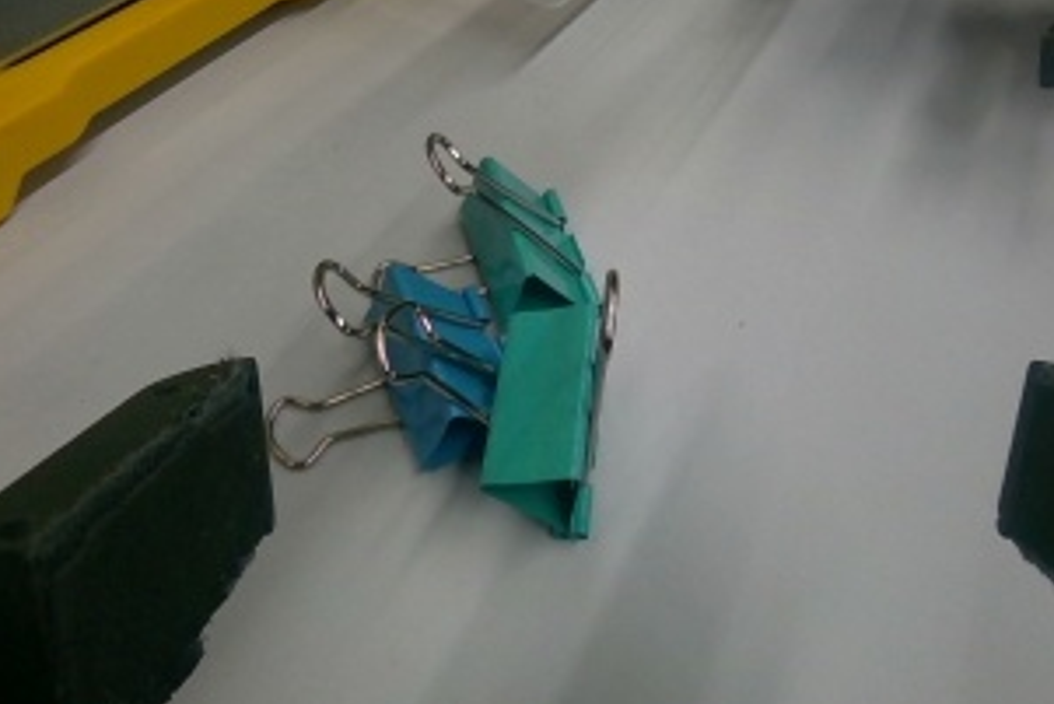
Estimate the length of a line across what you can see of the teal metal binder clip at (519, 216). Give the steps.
Real size: about 2.8 cm
Opposite edges: (466, 239), (560, 199)
Size in the image = sqrt((560 - 466)^2 + (239 - 199)^2) = 102 px
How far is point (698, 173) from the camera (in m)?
0.238
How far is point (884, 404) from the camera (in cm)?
19.1
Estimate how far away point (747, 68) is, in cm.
27.8
